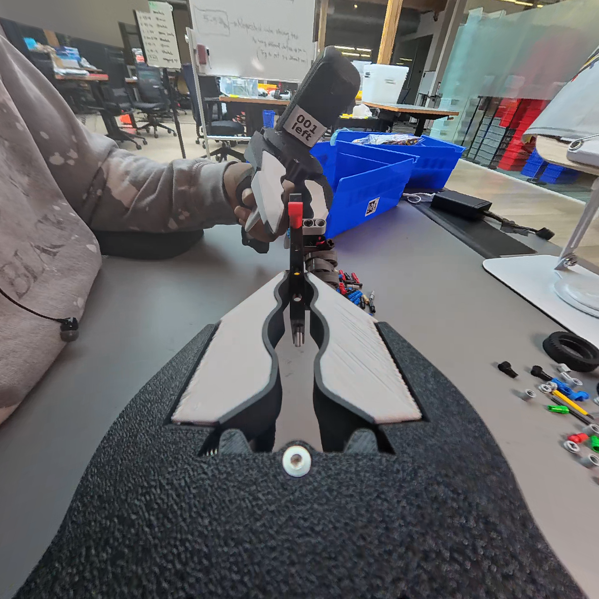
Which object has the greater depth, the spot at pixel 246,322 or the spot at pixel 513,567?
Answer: the spot at pixel 246,322
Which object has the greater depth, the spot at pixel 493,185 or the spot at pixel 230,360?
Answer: the spot at pixel 493,185
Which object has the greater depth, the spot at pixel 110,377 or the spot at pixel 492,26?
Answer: the spot at pixel 492,26
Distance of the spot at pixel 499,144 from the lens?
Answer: approx. 413.0 cm
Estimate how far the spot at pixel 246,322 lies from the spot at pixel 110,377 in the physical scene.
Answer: approx. 19.5 cm
